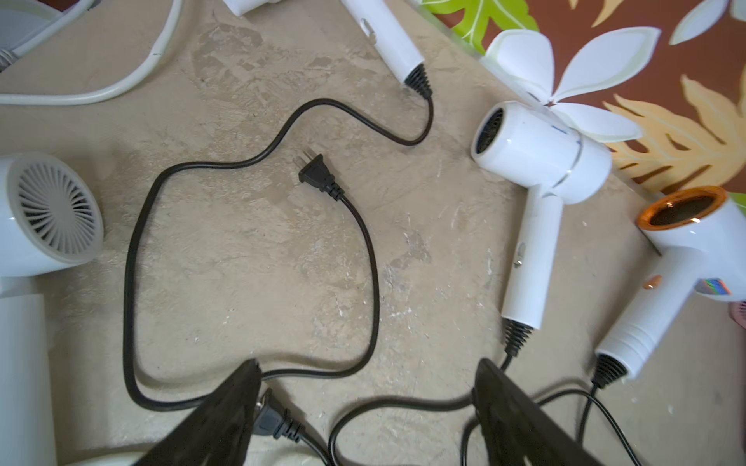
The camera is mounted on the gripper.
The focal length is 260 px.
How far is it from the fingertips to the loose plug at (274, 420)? The gap is 13.5 cm.
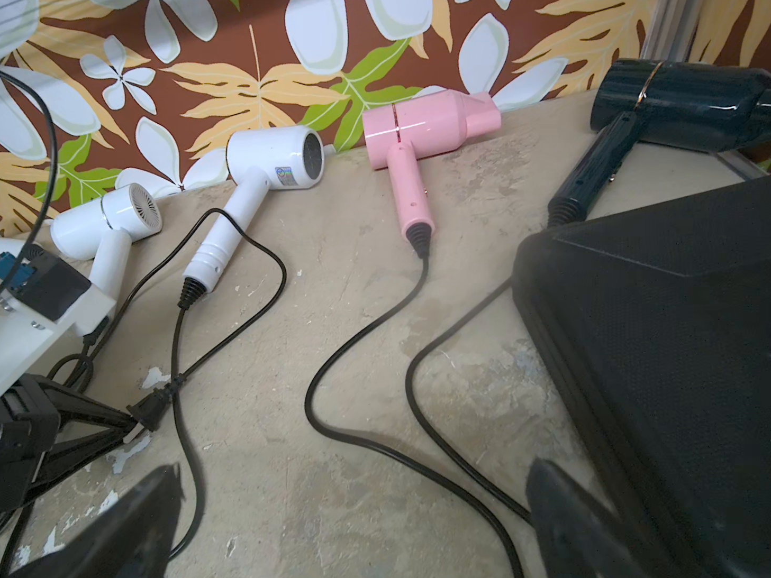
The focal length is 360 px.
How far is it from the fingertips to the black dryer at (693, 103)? The gap is 42.2 cm.
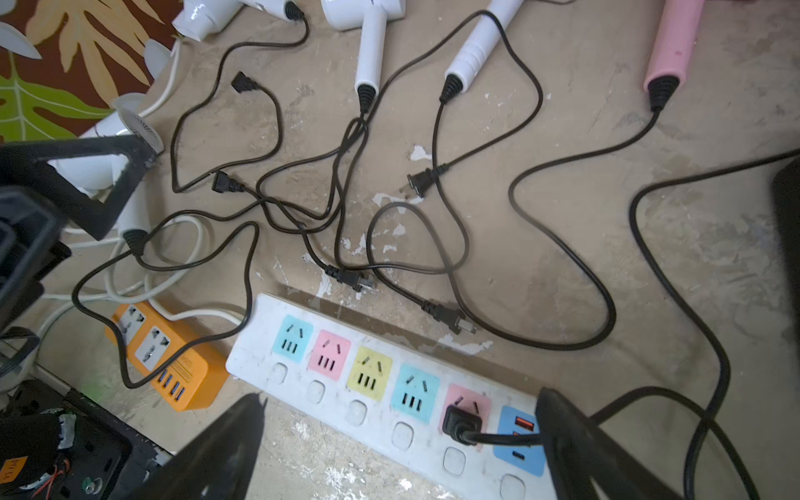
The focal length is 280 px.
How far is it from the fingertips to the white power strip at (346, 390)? The gap is 16.8 cm.
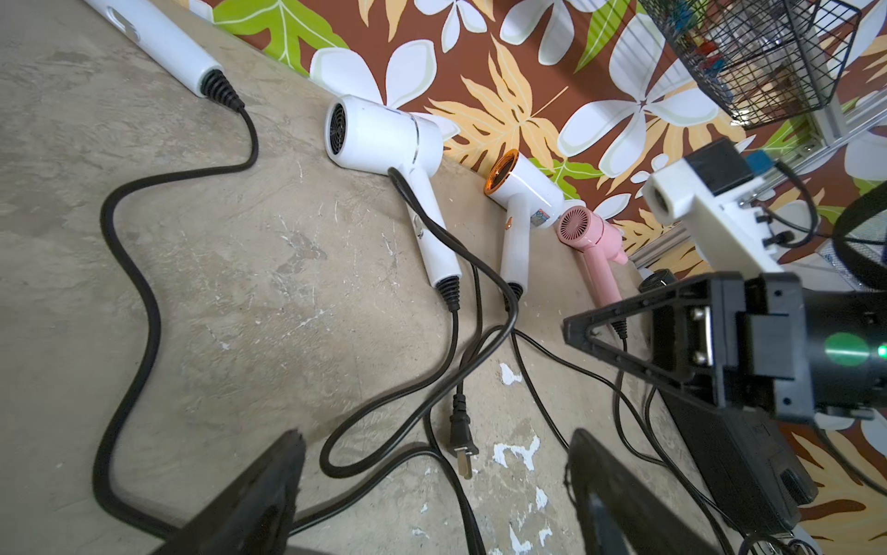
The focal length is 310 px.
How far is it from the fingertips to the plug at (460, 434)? The gap is 13.9 cm.
